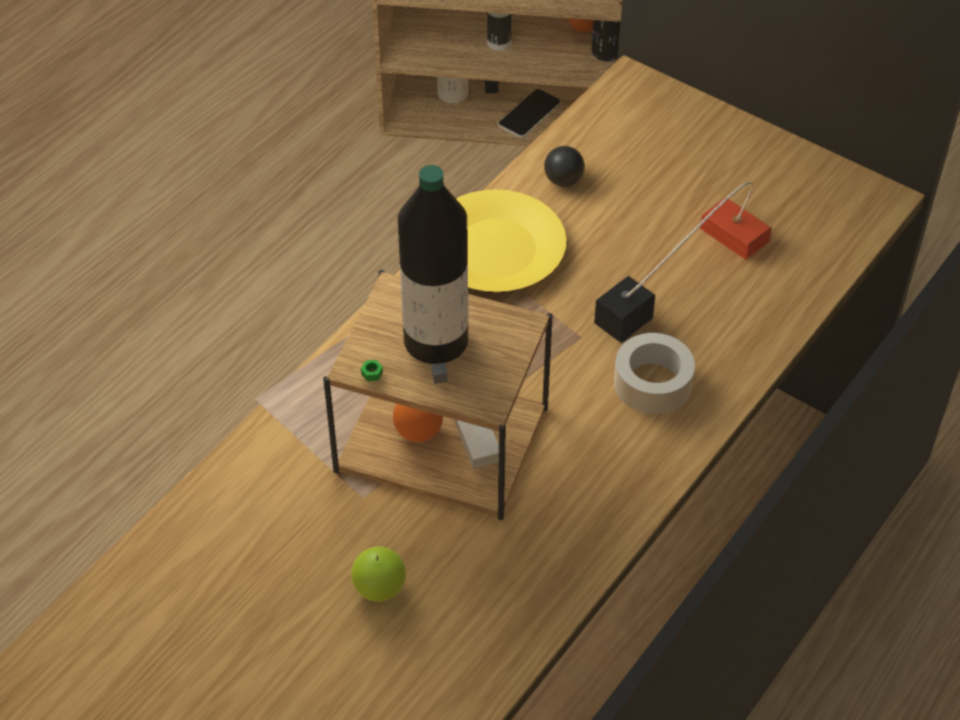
Question: Which one's further back, the ball at x=564, y=166 or the bottle at x=434, y=270? Reply in plain English.
Answer: Comparing how far the ball at x=564, y=166 and the bottle at x=434, y=270 are from the camera, the farther is the ball.

Question: What's the depth to the nut at x=369, y=366? Roughly is fine. Reply in plain English.
Answer: Measured from the camera, the nut at x=369, y=366 is 2.3 m away.

Question: Which has the larger depth value, the point at x=374, y=357 or the point at x=549, y=175? Reply in plain English.
Answer: Between the point at x=549, y=175 and the point at x=374, y=357, the one that lies farther from the camera is the point at x=549, y=175.

Question: The point at x=579, y=169 is how far from the camera? Roughly is fine. Reply in plain English.
Answer: In this image, the depth of the point at x=579, y=169 is roughly 2.8 m.

Question: What's the camera's distance to the point at x=426, y=477? Roughly is fine. Reply in plain English.
Answer: Along the camera's viewing axis, the point at x=426, y=477 is 2.4 m out.

Question: How far away does the point at x=479, y=236 sit from the point where this was shot? Roughly is fine. Reply in plain English.
Answer: From where the picture was taken, the point at x=479, y=236 is about 2.7 m away.

Question: Work out how far the point at x=161, y=35 is from the camera's viewpoint. Roughly is fine. Reply in plain English.
Answer: The estimated depth of the point at x=161, y=35 from the camera is 4.0 m.

Question: How far into the scene is the point at x=470, y=334, counting from the camera? Roughly is fine. Reply in plain English.
Answer: The point at x=470, y=334 has a depth from the camera of 2.3 m.

